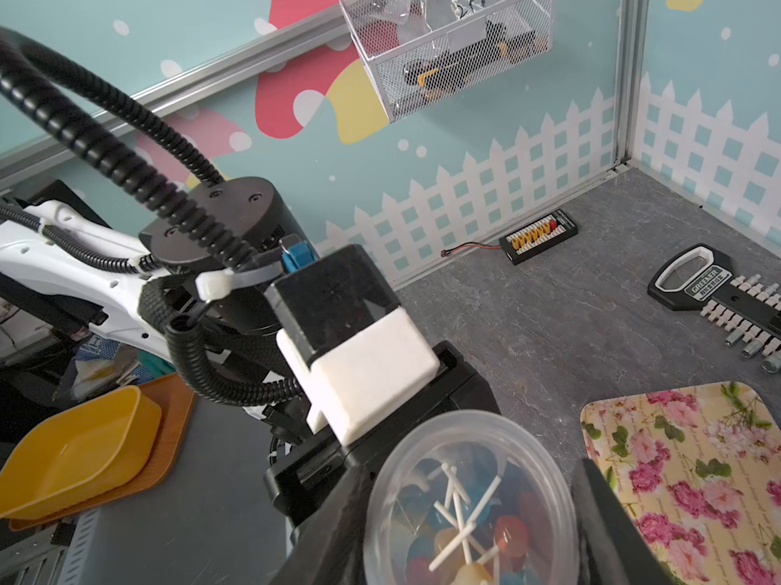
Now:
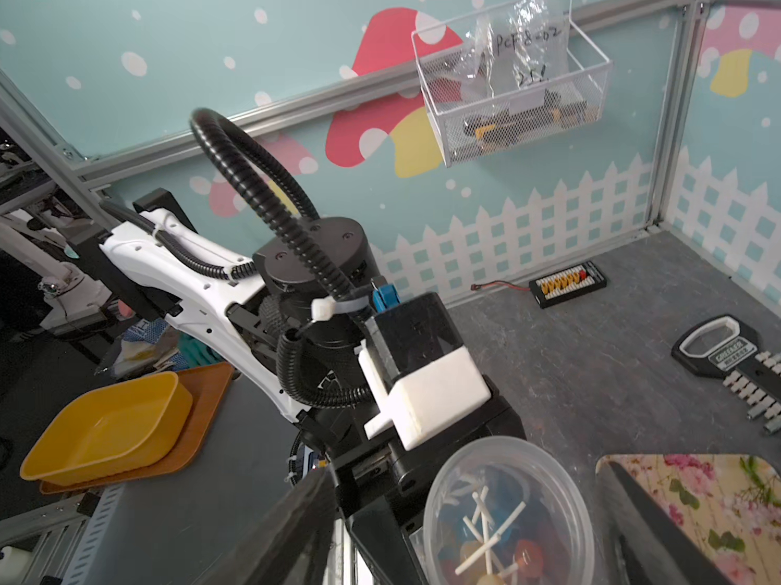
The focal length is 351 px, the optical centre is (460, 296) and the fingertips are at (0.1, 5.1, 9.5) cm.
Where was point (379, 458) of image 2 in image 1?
[329, 453]
